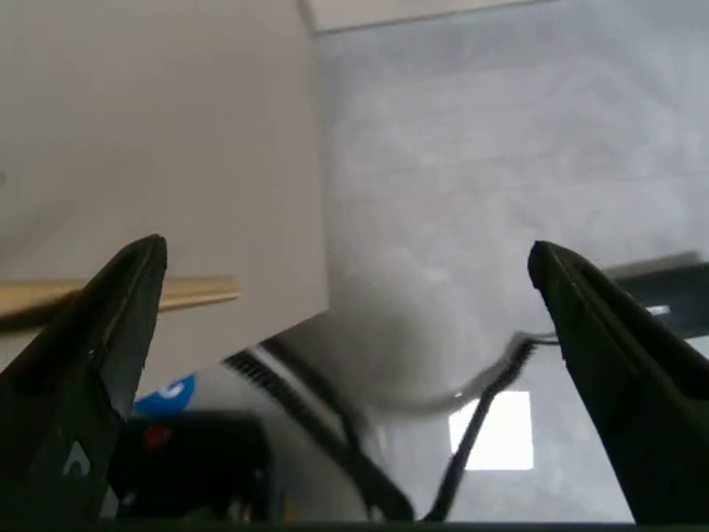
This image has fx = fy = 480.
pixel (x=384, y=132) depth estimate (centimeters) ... 75.8
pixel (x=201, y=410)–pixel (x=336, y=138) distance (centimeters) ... 45.1
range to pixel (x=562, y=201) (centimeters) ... 75.0
